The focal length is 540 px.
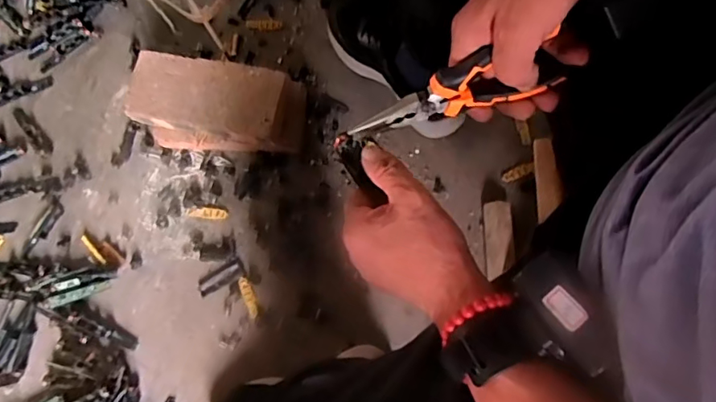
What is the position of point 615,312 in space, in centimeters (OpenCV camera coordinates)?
(14.2, 6.1, 29.6)

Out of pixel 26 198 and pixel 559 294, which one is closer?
pixel 559 294

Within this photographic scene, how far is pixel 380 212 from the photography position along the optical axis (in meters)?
0.365

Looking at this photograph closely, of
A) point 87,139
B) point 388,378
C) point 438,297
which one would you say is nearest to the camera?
point 438,297

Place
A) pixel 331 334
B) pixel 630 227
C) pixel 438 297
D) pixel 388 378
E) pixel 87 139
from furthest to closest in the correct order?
1. pixel 87 139
2. pixel 331 334
3. pixel 388 378
4. pixel 438 297
5. pixel 630 227

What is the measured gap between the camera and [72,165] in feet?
2.658

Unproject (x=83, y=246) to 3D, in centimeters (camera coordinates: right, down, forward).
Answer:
(-40.2, 6.7, 78.6)

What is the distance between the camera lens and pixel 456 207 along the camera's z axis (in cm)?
77.7

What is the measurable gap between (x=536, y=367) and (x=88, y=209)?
0.708 meters

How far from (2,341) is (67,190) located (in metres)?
0.229

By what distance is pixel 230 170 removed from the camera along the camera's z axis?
799 mm

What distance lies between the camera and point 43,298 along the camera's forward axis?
761 millimetres

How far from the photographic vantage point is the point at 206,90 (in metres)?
0.738

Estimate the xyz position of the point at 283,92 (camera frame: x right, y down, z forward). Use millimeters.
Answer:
(-107, -156, 770)

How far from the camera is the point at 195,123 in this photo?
28.61 inches

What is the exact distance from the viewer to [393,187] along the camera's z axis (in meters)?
0.355

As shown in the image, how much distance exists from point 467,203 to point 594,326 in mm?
484

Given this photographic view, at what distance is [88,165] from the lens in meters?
0.814

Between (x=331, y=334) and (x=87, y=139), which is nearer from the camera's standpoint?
(x=331, y=334)

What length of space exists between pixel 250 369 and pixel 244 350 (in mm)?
26

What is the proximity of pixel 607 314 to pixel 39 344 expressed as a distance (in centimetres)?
75.2

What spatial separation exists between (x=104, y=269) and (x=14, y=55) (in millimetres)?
373
